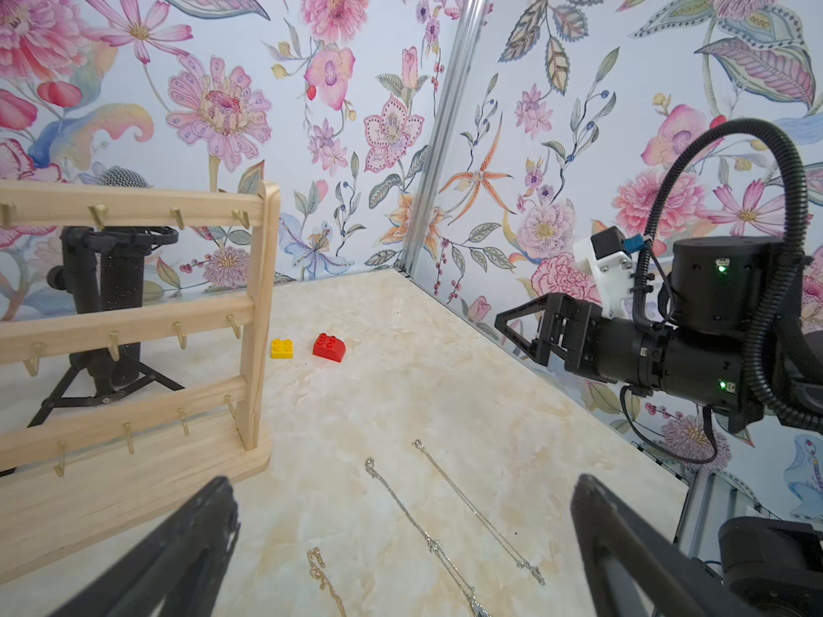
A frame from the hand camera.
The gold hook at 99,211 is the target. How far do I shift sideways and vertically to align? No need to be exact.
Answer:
19 cm to the left and 4 cm up.
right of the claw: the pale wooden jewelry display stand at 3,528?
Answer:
No.
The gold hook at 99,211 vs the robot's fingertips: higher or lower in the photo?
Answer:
Higher.
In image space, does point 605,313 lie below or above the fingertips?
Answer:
Above.
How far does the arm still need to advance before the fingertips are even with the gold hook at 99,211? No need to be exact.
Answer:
Around 15 cm.
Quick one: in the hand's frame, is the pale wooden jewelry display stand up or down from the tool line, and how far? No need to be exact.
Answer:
19 cm down.
